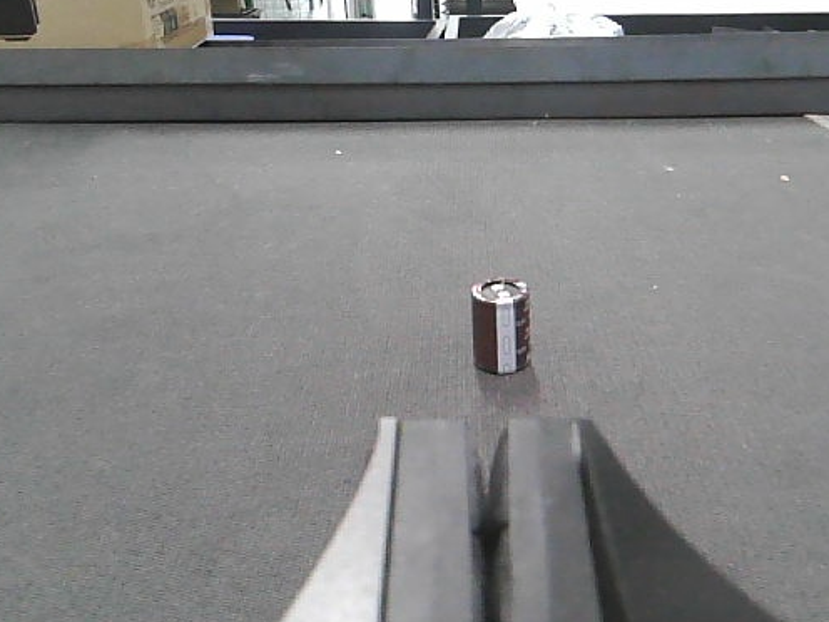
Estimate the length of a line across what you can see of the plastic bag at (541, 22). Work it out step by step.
Physical span: about 23.1 cm
Edge pixels: (498, 22), (615, 22)
Span in pixels = 615 - 498 = 117 px
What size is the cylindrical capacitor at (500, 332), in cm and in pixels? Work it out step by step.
Physical span: about 4.9 cm
Edge pixels: (500, 278), (500, 373)
Span in pixels = 373 - 278 = 95 px
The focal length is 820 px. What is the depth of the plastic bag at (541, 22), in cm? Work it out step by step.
Depth = focal length * physical span / span in pixels = 820 * 23.1 / 117 = 161.9 cm
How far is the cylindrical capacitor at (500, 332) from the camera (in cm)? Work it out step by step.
Depth = focal length * physical span / span in pixels = 820 * 4.9 / 95 = 42.3 cm
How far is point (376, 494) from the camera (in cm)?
9.6
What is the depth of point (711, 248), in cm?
56.4
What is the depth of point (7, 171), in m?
0.73
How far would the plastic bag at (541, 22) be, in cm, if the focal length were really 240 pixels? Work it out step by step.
Depth = focal length * physical span / span in pixels = 240 * 23.1 / 117 = 47.4 cm
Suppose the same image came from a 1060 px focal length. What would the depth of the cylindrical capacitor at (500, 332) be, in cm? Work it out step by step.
Depth = focal length * physical span / span in pixels = 1060 * 4.9 / 95 = 54.7 cm
